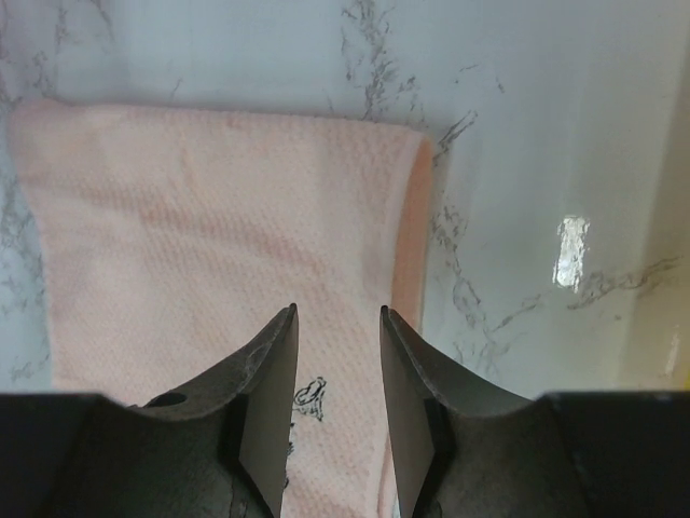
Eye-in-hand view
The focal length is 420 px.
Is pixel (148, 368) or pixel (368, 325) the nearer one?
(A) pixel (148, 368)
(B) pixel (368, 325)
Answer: B
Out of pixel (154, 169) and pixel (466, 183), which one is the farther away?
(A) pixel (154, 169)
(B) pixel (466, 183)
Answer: A
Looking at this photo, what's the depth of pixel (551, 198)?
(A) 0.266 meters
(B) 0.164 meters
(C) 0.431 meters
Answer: B
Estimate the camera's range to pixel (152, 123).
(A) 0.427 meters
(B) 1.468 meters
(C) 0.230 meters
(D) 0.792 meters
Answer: C
